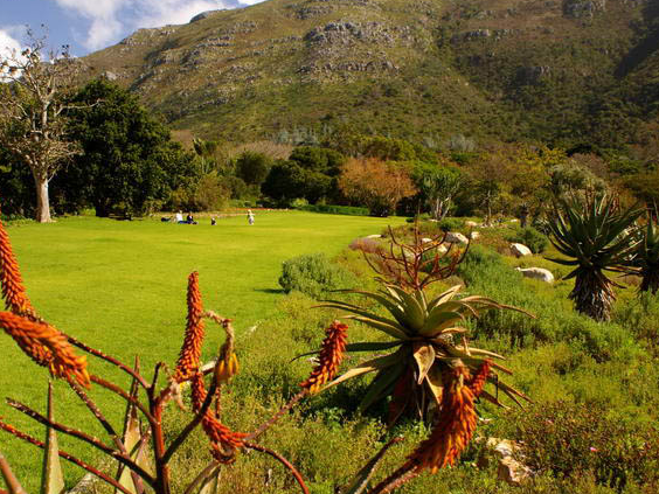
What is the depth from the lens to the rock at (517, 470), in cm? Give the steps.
Edges: (497, 472), (533, 472)
True size parallel to the image plane ≈ 33.2 cm
Apparent size = 533 − 497 = 36 px
Focal length ≈ 500 px
Depth = focal length × true size ÷ apparent size = 500 × 33.2 ÷ 36 = 461.1 cm
